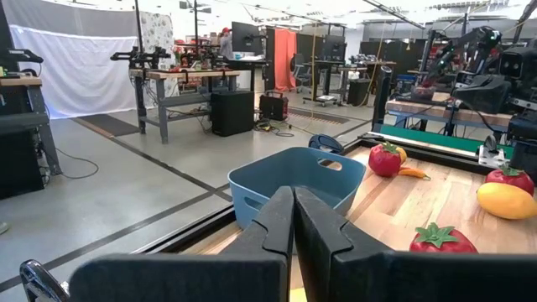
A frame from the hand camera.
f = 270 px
Is the tomato @ column 437, row 239 or the blue bin @ column 291, row 168 nearer my end effector?
Answer:
tomato
